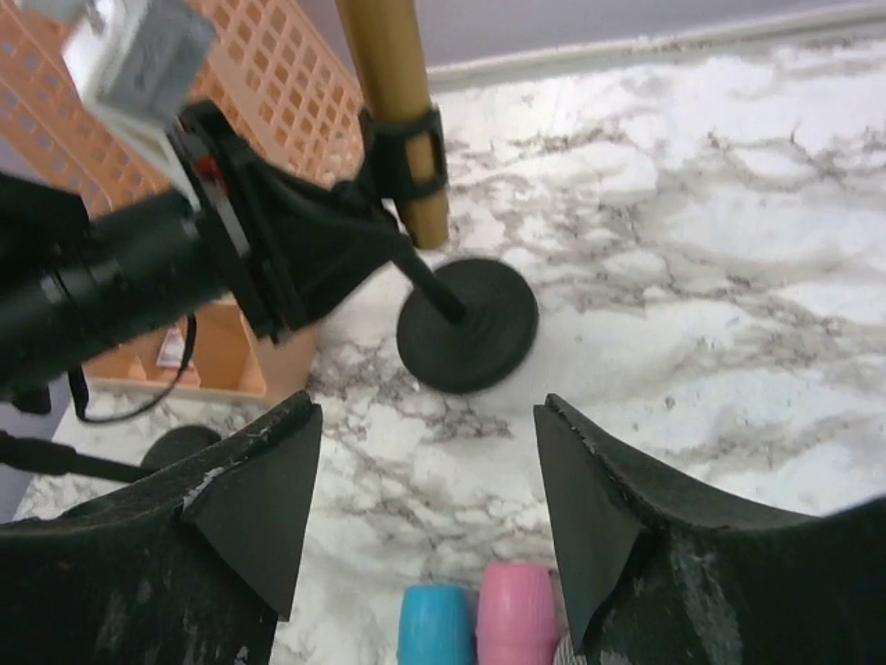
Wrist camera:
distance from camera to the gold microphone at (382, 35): 24 centimetres.
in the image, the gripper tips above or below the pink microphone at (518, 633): Above.
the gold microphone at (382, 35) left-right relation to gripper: Left.
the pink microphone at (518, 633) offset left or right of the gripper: 4 centimetres to the right.
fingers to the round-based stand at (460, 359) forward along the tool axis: 16 centimetres.
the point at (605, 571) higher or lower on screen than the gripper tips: Lower.
